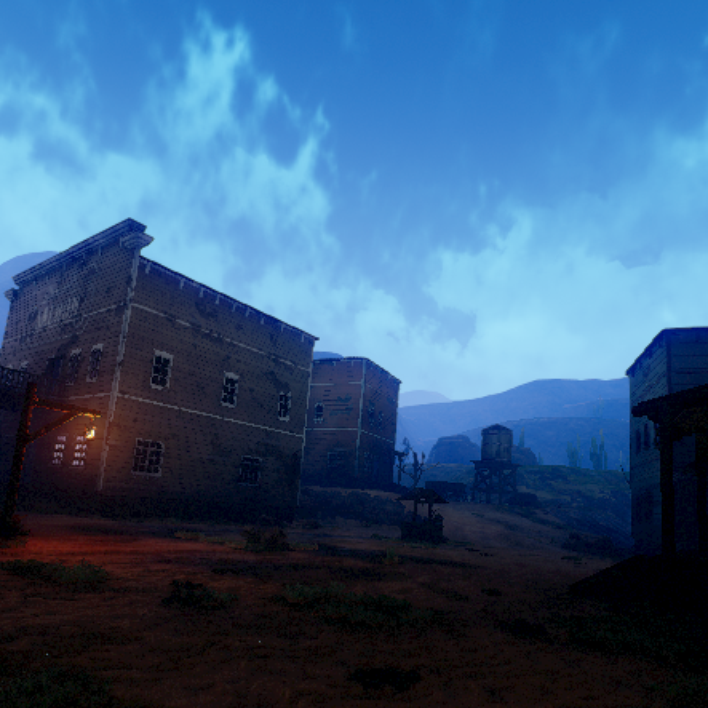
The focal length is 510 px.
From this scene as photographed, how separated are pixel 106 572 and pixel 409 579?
561 centimetres

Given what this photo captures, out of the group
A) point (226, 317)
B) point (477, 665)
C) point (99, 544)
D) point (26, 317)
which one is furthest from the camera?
point (26, 317)

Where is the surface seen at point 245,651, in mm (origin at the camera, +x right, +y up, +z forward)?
(-1039, -2849, 4550)

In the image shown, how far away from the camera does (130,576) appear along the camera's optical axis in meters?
7.75

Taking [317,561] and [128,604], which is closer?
[128,604]

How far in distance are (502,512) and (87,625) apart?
1507 inches

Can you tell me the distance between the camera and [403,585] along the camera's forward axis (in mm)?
8956

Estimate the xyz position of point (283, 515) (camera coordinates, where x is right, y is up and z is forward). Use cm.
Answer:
(-400, -922, 2785)

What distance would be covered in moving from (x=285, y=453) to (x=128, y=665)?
24.8 m

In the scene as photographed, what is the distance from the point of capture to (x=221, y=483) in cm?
2451

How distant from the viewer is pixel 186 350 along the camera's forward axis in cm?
2389

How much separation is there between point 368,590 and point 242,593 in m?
2.30

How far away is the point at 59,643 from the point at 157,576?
3.89 metres

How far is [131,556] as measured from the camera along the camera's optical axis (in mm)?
9761

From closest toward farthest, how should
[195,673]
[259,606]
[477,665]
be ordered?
[195,673] → [477,665] → [259,606]

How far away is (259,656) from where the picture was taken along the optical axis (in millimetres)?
4479

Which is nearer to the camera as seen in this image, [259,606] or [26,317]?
[259,606]

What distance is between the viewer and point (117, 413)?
20.7m

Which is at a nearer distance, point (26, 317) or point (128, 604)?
point (128, 604)

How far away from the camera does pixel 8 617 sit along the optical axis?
485 centimetres

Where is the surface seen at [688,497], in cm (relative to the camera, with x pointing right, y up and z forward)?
(1536, -677, 2371)

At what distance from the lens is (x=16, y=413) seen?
2618 cm

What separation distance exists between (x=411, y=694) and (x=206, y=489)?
2161 cm
